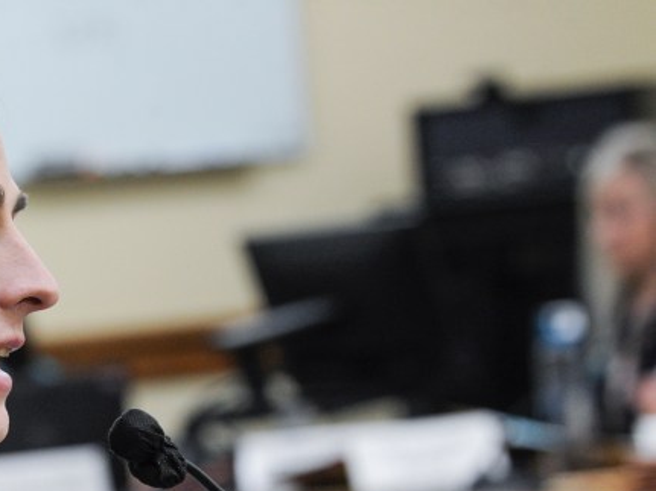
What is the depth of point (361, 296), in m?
7.500
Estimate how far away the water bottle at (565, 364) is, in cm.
737.6
